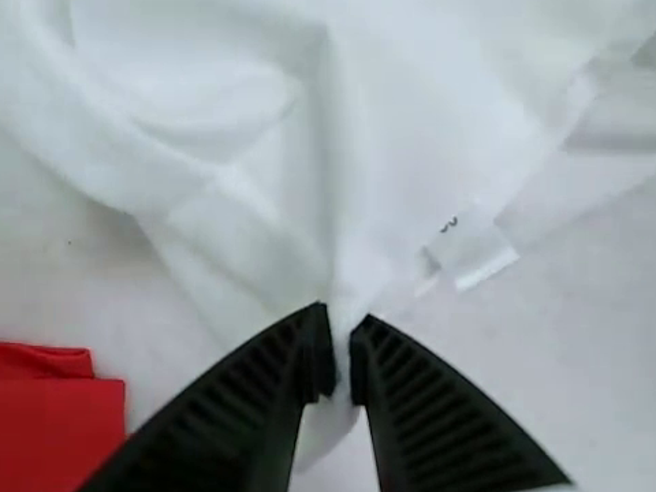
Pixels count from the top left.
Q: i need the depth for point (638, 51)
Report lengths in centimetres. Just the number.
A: 16.1
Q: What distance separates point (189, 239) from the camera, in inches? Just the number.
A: 6.8
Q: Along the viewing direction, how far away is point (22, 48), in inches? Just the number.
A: 5.9
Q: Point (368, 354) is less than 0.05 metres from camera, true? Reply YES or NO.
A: NO
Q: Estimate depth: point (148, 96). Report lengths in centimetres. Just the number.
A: 15.8
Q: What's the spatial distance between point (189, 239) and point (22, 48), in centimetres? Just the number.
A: 6.1
